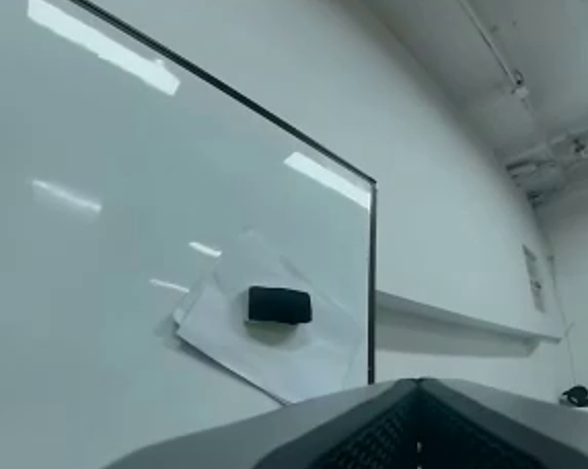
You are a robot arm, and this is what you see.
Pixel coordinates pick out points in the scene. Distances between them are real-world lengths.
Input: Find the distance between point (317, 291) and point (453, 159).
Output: About 162 centimetres.
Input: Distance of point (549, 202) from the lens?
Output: About 285 centimetres.
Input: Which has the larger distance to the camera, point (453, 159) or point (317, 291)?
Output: Point (453, 159).
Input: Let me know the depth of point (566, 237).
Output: About 255 centimetres.
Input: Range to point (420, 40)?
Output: About 183 centimetres.
